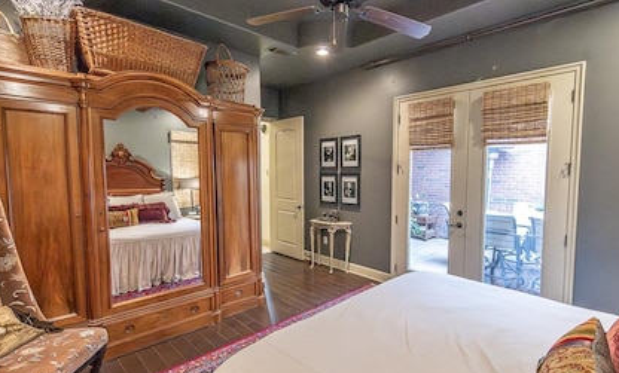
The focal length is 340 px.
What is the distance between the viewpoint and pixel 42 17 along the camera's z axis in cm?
233

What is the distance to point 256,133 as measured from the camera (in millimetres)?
3504

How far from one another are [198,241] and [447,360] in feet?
7.75

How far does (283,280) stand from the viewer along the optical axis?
444cm

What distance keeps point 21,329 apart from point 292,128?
4.11 m

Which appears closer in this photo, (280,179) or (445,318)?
(445,318)

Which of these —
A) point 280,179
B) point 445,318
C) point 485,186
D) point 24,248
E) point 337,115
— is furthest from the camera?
point 280,179

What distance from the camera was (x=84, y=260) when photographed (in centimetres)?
250

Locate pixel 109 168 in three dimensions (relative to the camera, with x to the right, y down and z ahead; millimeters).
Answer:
(-1444, -119, 2638)

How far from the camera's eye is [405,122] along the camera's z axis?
12.8 feet

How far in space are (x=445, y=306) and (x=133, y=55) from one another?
2.74 metres

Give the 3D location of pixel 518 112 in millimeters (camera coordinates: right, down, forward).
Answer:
(1907, -667, 2955)

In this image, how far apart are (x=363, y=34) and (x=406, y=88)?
78 cm

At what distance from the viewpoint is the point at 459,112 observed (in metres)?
3.40

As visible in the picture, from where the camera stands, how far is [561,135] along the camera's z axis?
2.73 metres

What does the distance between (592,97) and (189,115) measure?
329 centimetres

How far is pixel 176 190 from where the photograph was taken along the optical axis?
2.99 m

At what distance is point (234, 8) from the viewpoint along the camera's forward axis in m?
3.06

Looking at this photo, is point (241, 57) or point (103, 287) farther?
point (241, 57)

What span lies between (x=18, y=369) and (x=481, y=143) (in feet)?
12.1

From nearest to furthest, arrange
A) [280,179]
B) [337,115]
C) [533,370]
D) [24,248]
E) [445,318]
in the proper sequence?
[533,370]
[445,318]
[24,248]
[337,115]
[280,179]

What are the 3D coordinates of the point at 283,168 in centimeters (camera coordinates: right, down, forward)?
(-39, -28, 571)

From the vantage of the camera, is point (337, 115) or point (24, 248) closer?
point (24, 248)
